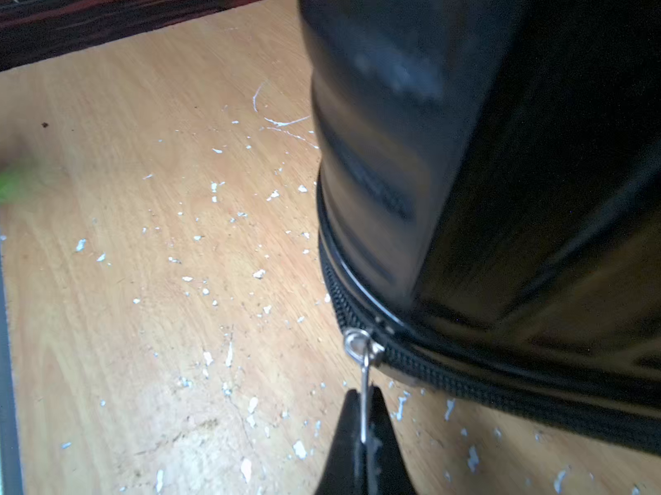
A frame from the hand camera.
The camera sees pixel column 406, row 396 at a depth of 16.5 cm.
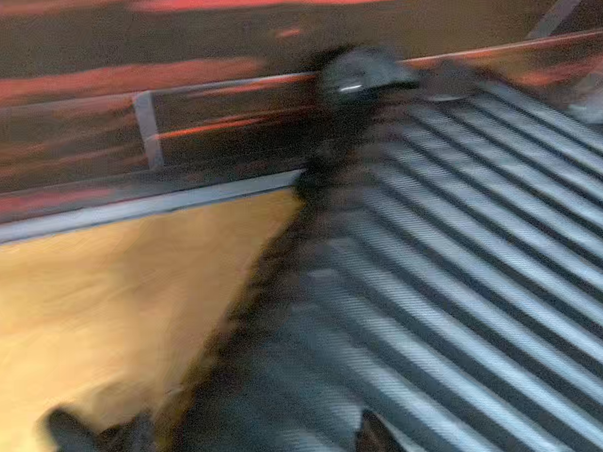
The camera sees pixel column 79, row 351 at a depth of 30.1 cm.
